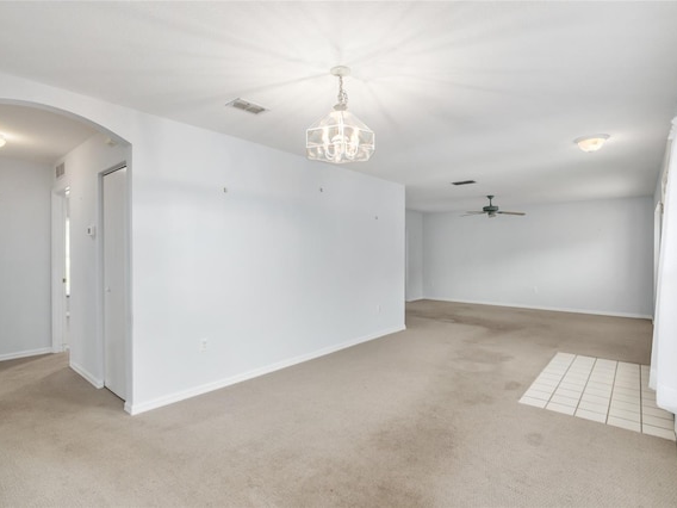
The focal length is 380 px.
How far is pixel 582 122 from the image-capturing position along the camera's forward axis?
3.29m

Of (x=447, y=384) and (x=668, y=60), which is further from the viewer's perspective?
(x=447, y=384)

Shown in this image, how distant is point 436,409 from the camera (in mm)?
3162

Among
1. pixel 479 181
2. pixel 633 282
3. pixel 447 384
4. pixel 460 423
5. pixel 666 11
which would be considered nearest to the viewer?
pixel 666 11

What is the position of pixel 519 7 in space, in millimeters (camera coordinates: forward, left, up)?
(1734, -830, 1132)

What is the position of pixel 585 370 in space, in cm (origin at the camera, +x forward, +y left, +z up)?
(418, -274, -129)

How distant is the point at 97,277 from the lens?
377 centimetres

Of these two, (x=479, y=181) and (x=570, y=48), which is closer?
(x=570, y=48)

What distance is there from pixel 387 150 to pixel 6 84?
3.21m

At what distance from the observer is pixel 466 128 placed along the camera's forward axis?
11.3 feet

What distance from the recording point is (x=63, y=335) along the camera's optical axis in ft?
16.5

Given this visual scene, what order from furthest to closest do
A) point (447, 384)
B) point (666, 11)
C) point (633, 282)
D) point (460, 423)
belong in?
point (633, 282), point (447, 384), point (460, 423), point (666, 11)

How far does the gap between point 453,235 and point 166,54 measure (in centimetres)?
885

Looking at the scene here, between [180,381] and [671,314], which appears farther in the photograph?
[180,381]

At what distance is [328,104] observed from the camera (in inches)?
115

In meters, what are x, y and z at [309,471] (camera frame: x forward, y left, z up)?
(2.27, 0.18, -1.31)

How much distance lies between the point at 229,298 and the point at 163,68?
2116mm

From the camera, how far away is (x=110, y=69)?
237 centimetres

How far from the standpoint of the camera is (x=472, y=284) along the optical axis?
9669 mm

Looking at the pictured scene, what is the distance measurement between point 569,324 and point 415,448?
5.57 metres

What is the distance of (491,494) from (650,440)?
4.79 ft

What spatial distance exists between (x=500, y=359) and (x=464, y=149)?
100 inches

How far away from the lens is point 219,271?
3668 millimetres
